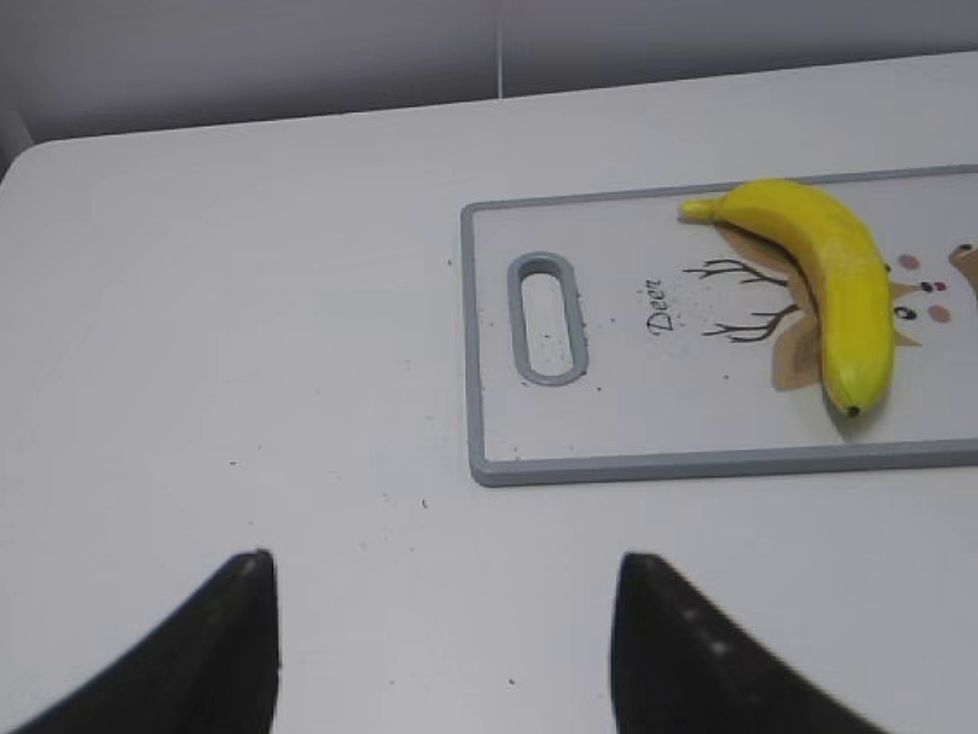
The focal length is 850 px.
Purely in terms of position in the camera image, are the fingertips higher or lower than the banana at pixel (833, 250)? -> Lower
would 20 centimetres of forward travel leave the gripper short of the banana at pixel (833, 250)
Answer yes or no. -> Yes
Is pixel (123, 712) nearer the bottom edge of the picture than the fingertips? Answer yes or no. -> Yes
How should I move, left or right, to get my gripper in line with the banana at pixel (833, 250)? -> Right
